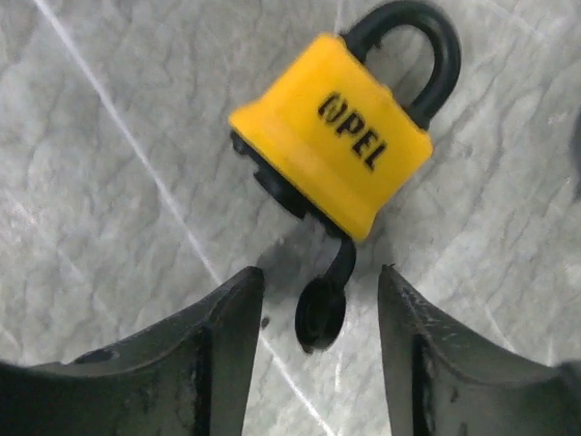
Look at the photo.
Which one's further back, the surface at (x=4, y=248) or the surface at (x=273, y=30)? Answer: The surface at (x=4, y=248).
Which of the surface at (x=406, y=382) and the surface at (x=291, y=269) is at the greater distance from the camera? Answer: The surface at (x=291, y=269).
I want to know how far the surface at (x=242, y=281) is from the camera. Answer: 13.9 cm.
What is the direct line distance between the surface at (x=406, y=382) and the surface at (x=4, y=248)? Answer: 13.3 cm.
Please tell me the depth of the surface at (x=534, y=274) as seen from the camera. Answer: 15.3 cm.
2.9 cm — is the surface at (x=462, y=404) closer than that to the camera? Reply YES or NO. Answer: NO.
